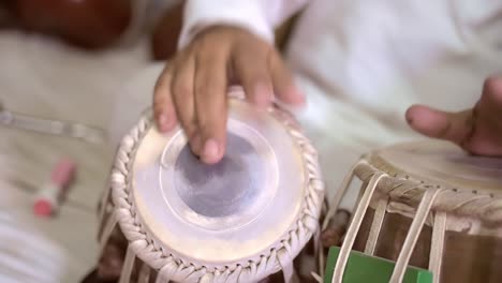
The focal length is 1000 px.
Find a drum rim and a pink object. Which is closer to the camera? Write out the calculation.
Drum rim: pixel (239, 267), depth ≈ 75.3 cm
Pink object: pixel (55, 189), depth ≈ 103.5 cm
Depths: 75.3 < 103.5
Answer: drum rim
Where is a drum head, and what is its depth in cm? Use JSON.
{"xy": [221, 190], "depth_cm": 78.7}
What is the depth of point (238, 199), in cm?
78.0
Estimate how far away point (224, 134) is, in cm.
80.4
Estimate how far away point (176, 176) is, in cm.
79.2
